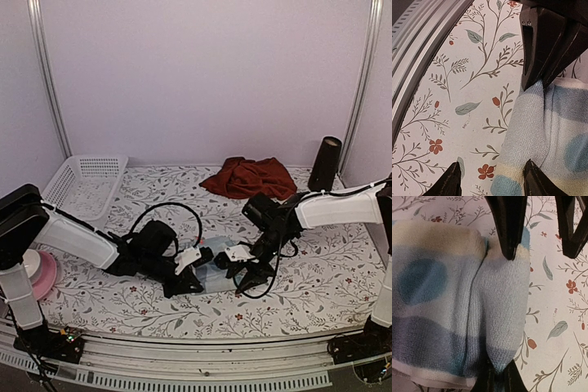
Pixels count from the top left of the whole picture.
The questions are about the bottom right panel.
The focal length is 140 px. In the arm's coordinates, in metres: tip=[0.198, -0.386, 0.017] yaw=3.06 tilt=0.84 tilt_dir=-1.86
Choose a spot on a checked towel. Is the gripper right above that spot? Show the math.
Checked towel: pixel (443, 302)
Spot straight below the gripper: (499, 362)
Offset right in the image: about -0.044 m
Offset up in the image: about 0.044 m
Image right, in the arm's axes = (cos(yaw), sin(yaw)) = (cos(3.06), sin(3.06)) = (-0.997, 0.082)
Image up, in the arm's axes = (-sin(yaw), cos(yaw)) = (-0.082, -0.997)
Move = offset right * image right + offset up * image up = -0.044 * (-0.997, 0.082) + 0.044 * (-0.082, -0.997) = (0.040, -0.047) m
Goal = tip + move = (0.198, -0.386) + (0.040, -0.047) = (0.238, -0.433) m
Distance to move = sqrt(0.040^2 + (-0.047)^2) = 0.062 m
Lined up (within 0.02 m)? 0.062 >= 0.02, so no
